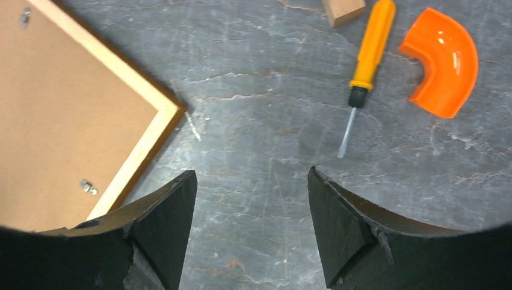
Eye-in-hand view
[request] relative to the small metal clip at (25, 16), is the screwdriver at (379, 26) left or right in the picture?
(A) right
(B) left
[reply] A
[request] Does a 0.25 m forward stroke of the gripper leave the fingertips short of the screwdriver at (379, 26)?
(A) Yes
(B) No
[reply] B
